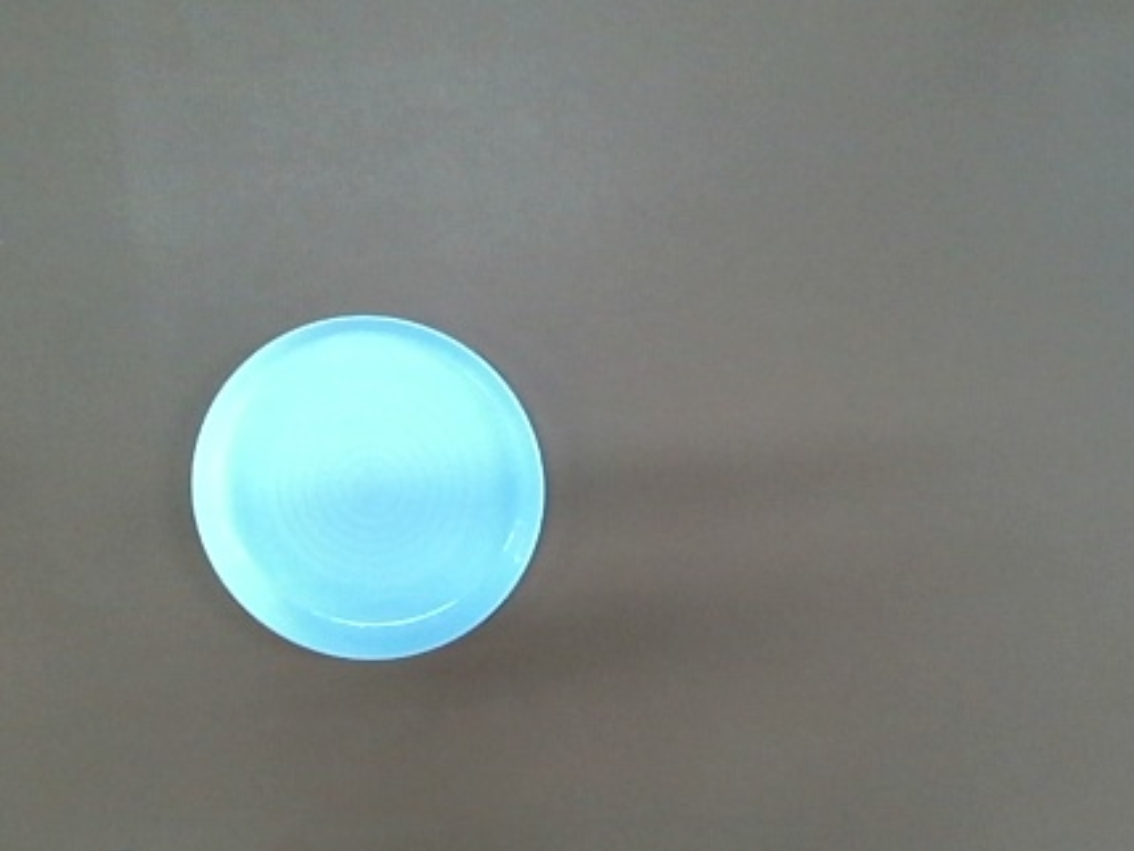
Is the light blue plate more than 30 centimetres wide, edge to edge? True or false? False.
